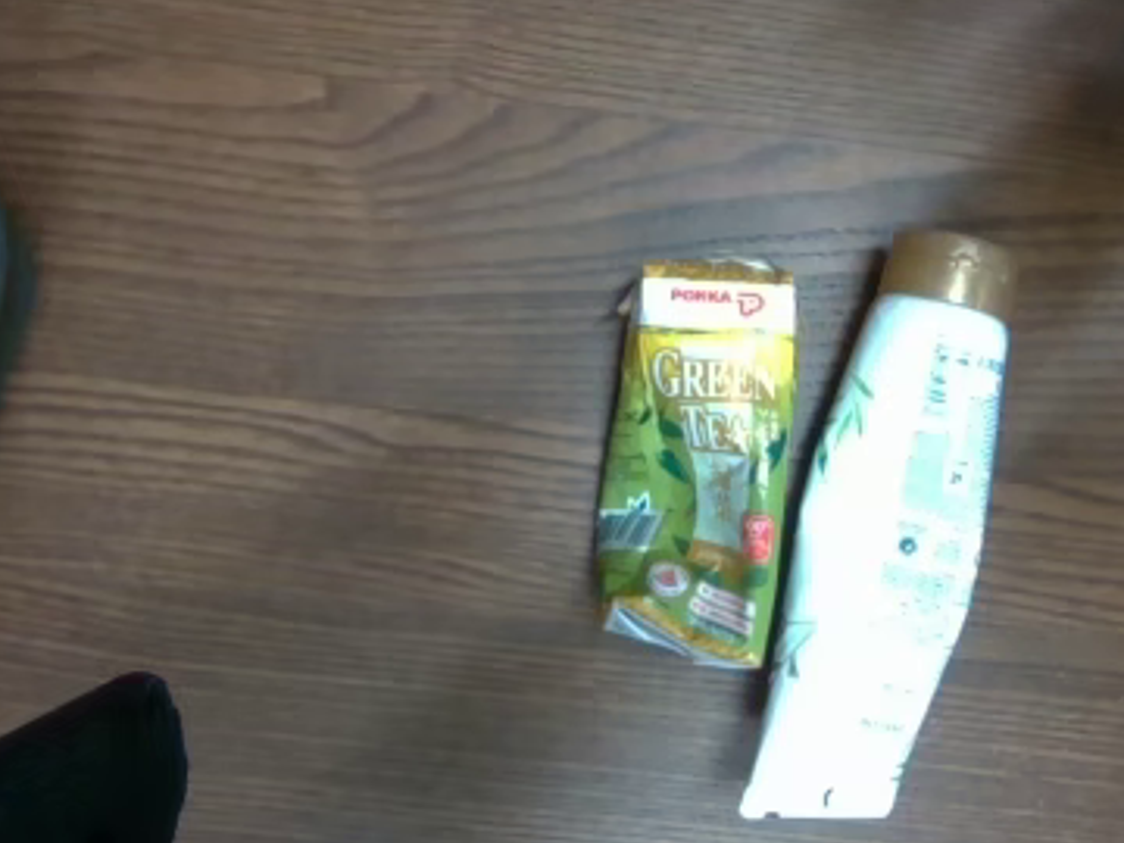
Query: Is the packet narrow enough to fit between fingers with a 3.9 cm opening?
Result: no
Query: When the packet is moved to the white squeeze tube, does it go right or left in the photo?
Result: right
